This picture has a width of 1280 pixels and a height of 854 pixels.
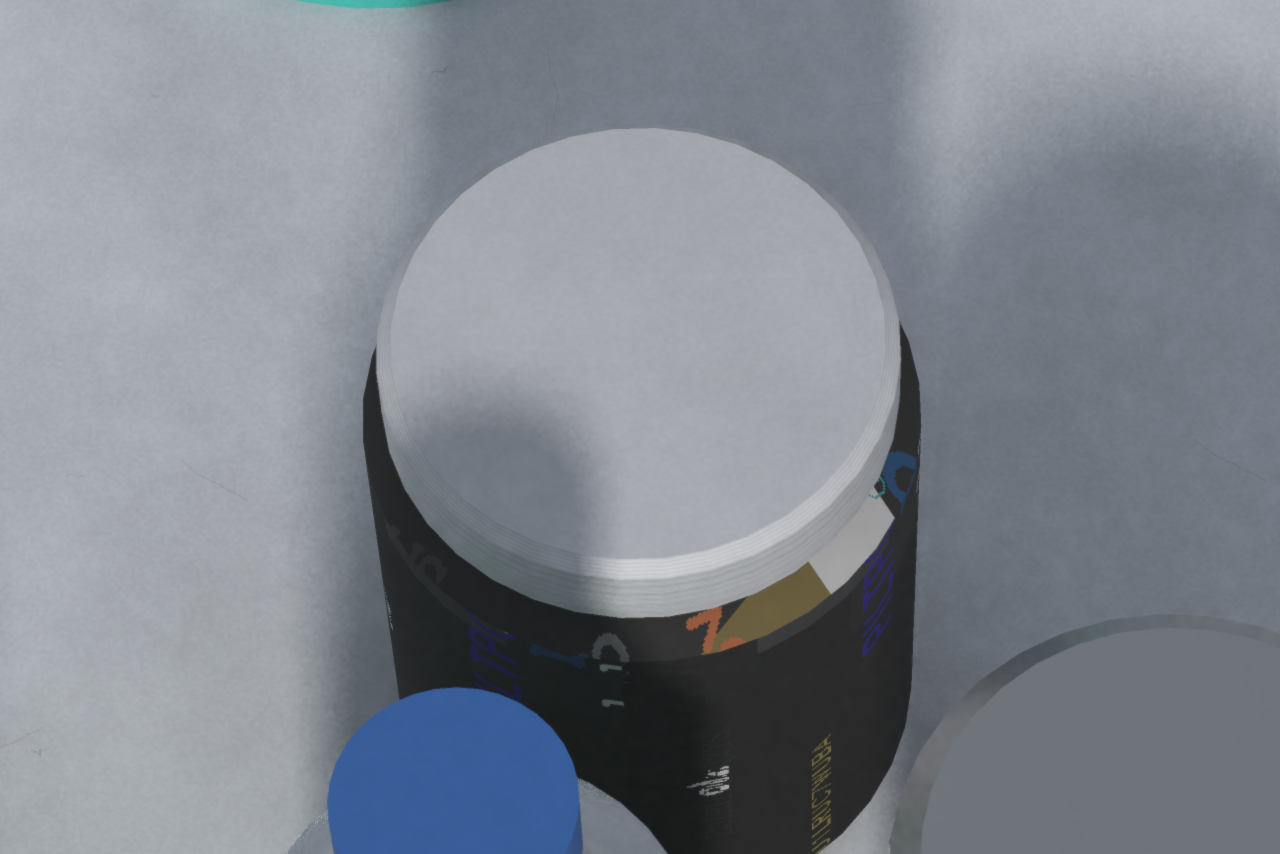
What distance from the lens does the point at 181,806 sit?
0.850 m

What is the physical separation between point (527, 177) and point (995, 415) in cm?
12.8

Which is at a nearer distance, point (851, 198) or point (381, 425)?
point (381, 425)

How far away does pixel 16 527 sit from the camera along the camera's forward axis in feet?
2.865

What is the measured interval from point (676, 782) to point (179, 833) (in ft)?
0.296

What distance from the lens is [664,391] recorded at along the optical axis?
2.493 feet

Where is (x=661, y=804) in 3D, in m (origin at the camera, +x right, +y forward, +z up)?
(0.003, 0.802, -0.053)

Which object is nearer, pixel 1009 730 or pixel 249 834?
pixel 1009 730

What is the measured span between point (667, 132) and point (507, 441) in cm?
5.2

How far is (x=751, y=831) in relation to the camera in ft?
2.680

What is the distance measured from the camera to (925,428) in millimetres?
878

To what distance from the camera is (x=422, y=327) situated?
2.511ft

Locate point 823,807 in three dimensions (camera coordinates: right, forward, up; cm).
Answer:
(2.6, 82.5, -5.5)

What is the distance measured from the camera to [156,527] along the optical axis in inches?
34.35

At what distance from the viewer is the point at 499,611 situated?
76.5 centimetres

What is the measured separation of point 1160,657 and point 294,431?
0.625 ft
